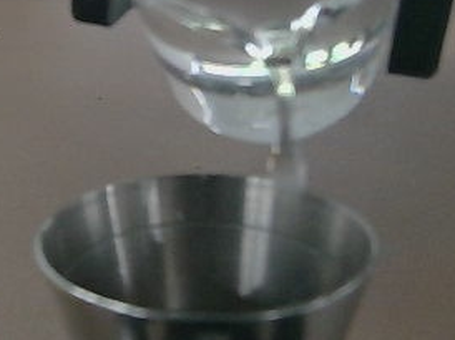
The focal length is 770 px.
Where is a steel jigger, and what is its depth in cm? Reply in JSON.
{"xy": [203, 264], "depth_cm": 13.3}
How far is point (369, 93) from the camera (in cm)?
57.4
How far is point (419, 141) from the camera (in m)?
0.511
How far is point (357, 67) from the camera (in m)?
0.146
